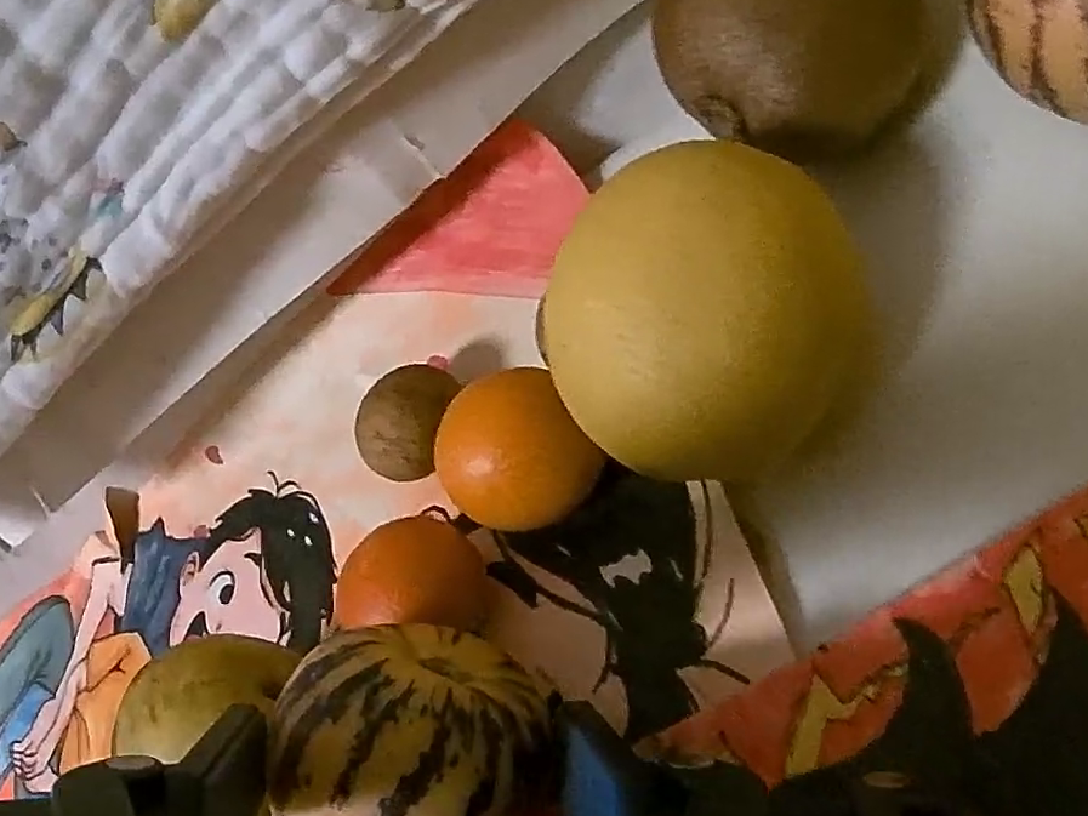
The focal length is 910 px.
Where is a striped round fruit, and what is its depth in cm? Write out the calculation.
Position in the image: (410, 735)
Edges: (278, 708), (514, 808)
Span in pixels = sqrt((514 - 278)^2 + (808 - 708)^2) = 256 px
Real span: about 3.9 cm
Depth = focal length * real span / span in pixels = 910 * 3.9 / 256 = 13.9 cm
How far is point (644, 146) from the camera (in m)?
0.22
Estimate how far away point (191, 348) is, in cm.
25.1
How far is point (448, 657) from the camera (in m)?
0.14
